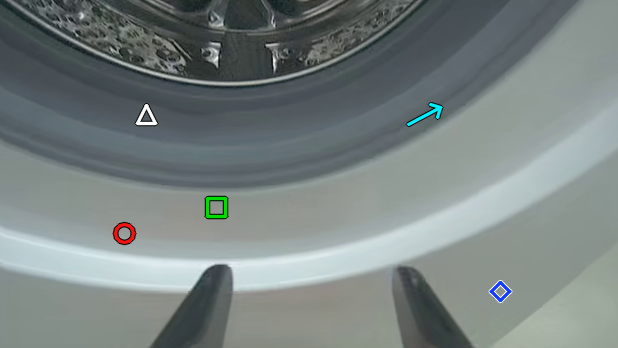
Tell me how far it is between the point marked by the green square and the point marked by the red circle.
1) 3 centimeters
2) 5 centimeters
2)
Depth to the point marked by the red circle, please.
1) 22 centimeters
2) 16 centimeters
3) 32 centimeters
1)
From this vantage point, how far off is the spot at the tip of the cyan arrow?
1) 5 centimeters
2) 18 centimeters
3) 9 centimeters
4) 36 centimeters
2)
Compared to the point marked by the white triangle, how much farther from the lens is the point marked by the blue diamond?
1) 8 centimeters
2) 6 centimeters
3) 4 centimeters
1)
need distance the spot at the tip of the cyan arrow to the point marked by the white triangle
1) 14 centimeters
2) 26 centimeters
1)
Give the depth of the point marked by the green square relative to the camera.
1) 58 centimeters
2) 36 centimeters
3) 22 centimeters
3)
